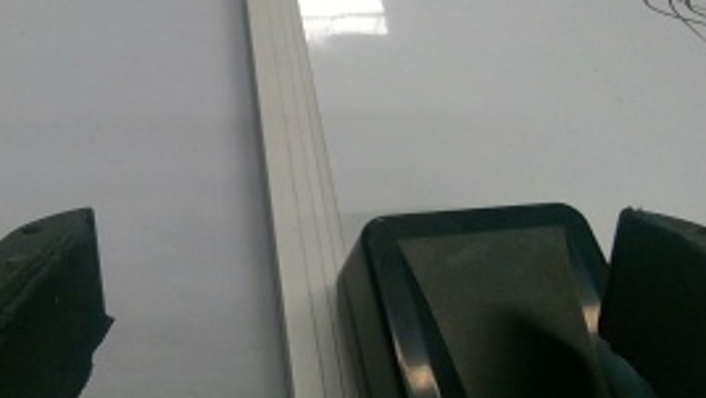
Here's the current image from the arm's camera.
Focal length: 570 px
I'd like to know which is nearer the camera: the surface at column 114, row 280 or the surface at column 507, row 201.
surface at column 114, row 280

Who is nearer to the camera, the surface at column 694, row 278 or the surface at column 457, row 343?
surface at column 694, row 278

Along the viewing direction, how far away is the eraser at pixel column 491, row 346 (meters)? Leave out the unit.
0.105

Let me know the depth of the surface at column 467, row 330. Answer in meters. Leave out the unit.
0.106

How far off is the surface at column 446, row 119 from whoever took this picture (meters)? Leave out the unit.
0.176

Let me know the depth of the surface at column 177, row 51. Answer in meters. Leave out the unit.
0.182

So how far is the surface at column 177, row 51 from the eraser at pixel column 491, row 346 (meters)? Leave out the unit.
0.134

